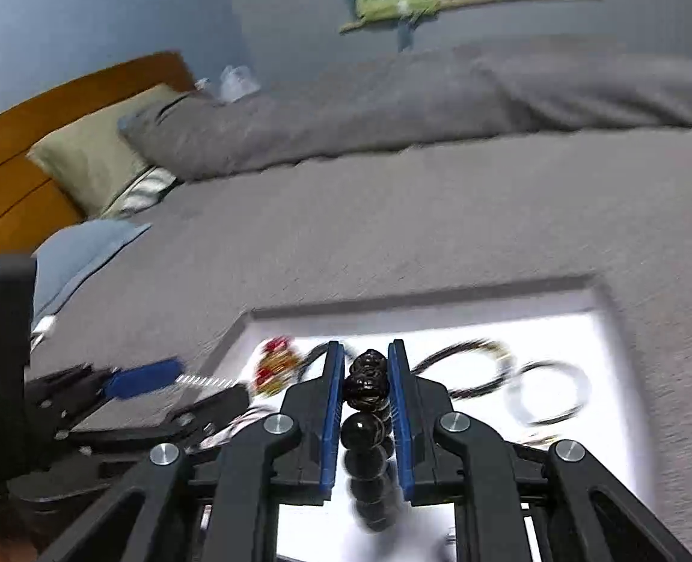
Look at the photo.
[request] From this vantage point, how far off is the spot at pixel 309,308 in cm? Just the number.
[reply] 30.0
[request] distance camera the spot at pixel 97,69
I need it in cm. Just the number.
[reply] 114.9
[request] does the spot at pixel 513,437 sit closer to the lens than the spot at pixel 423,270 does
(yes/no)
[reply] yes
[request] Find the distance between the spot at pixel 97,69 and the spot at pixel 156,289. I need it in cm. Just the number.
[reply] 139.1
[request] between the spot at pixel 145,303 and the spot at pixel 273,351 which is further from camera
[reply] spot at pixel 145,303
